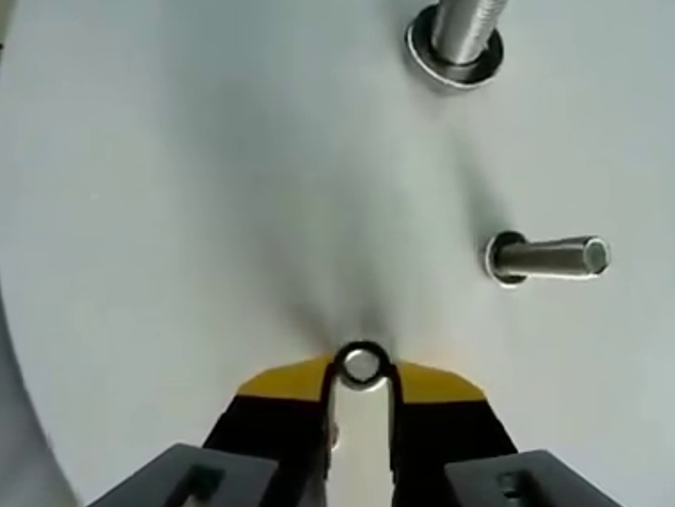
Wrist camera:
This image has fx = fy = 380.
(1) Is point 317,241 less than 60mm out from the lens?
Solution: No.
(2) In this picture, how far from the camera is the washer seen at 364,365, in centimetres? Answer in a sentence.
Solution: The camera sees the washer seen at 364,365 at a depth of 13.0cm.
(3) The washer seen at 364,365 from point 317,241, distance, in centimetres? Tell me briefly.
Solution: The washer seen at 364,365 and point 317,241 are 4.7cm apart.
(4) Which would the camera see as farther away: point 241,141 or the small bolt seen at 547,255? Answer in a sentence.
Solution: Of the pair point 241,141 and the small bolt seen at 547,255, the one farther out is point 241,141.
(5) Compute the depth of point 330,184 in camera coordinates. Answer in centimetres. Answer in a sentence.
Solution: From where the picture was taken, point 330,184 is about 13.4cm away.
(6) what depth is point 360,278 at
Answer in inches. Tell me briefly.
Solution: Looking through the camera, point 360,278 is about 5.2in away.
